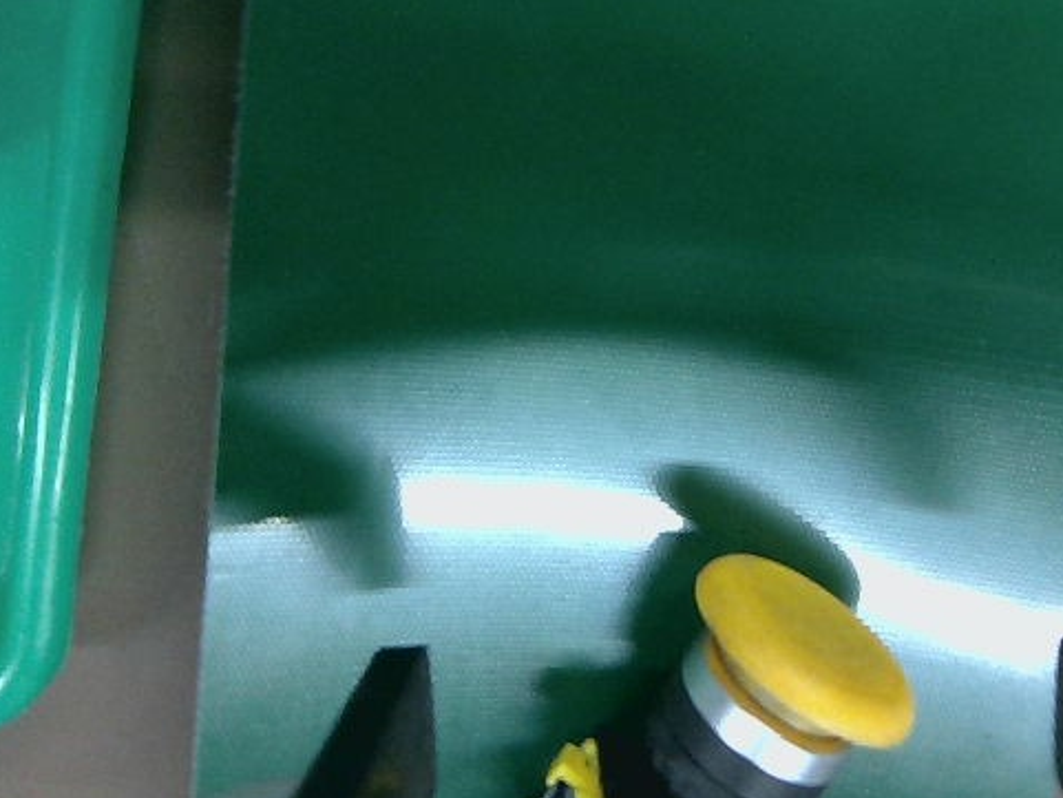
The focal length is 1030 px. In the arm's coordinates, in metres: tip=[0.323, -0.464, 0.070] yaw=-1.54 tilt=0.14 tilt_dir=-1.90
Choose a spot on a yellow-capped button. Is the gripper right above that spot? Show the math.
Yellow-capped button: pixel (801, 653)
Going straight down, the gripper lands at: (736, 664)
Gap right in the picture ≈ 0.010 m
Gap up in the picture ≈ 0.002 m
Picture right, in the arm's axes = (cos(yaw), sin(yaw)) = (cos(-1.54), sin(-1.54)) = (0.031, -1.000)
Picture up, in the arm's axes = (-sin(yaw), cos(yaw)) = (1.000, 0.031)
Move = gap right × picture right + gap up × picture up = 0.010 × (0.031, -1.000) + 0.002 × (1.000, 0.031) = (0.002, -0.010) m
Target = tip + move = (0.323, -0.464) + (0.002, -0.010) = (0.325, -0.474) m
Distance to move = √(0.002² + (-0.010)²) = 0.010 m
Lined up (within 0.02 m)? 0.010 < 0.02, so yes
